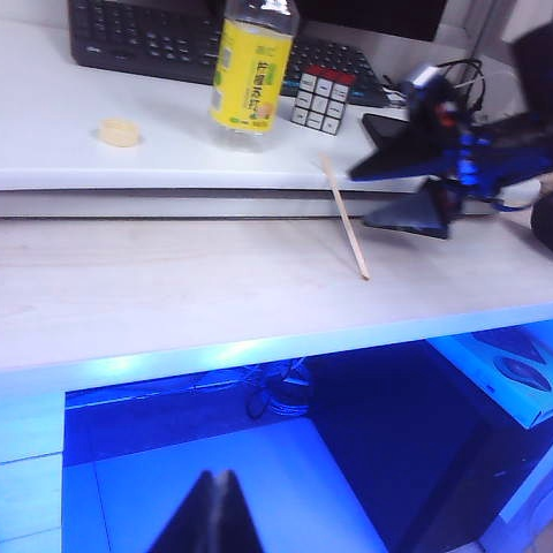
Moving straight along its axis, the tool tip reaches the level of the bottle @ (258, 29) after 433 millimeters.
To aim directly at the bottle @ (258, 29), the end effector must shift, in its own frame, up.
